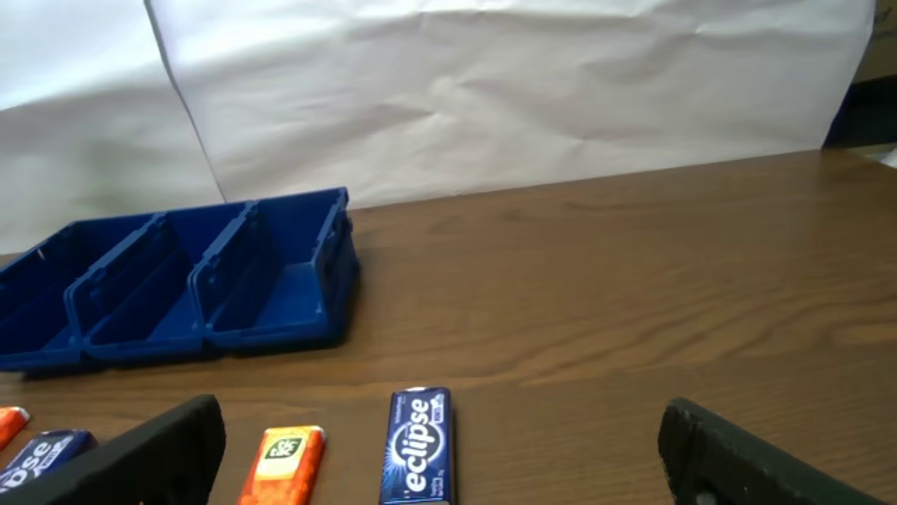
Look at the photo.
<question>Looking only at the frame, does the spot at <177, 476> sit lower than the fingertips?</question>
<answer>yes</answer>
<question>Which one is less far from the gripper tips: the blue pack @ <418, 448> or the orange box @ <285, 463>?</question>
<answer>blue pack</answer>
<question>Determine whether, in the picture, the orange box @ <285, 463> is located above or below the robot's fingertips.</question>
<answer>below</answer>
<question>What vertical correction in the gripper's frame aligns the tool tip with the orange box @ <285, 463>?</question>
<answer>down by 16.5 cm</answer>
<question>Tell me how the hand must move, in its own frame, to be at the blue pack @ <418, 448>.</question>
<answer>left by 1.8 cm; down by 14.8 cm; forward by 10.7 cm</answer>
